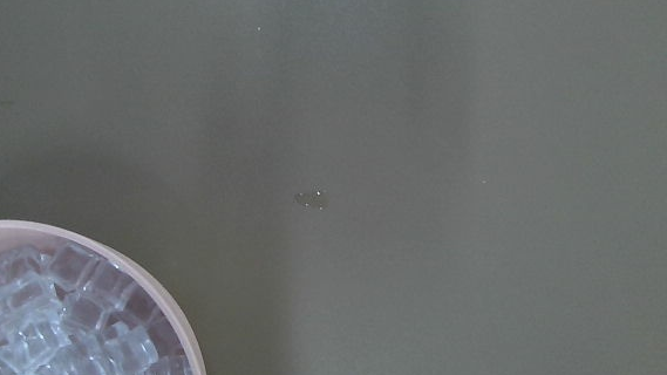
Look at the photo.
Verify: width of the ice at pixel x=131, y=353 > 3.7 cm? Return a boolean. False
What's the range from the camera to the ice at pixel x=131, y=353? The ice at pixel x=131, y=353 sits about 30 cm away.
